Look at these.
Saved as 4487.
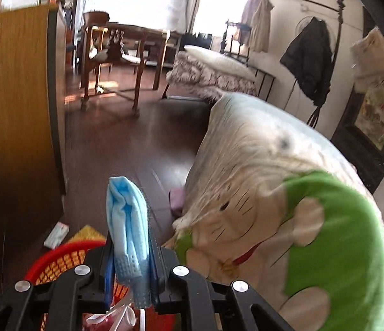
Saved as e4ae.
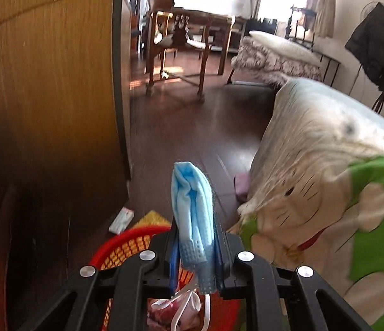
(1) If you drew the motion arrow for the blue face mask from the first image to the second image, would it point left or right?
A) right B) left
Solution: A)
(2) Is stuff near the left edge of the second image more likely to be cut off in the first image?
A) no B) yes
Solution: B)
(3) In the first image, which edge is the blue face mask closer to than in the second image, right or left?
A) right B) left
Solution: B)
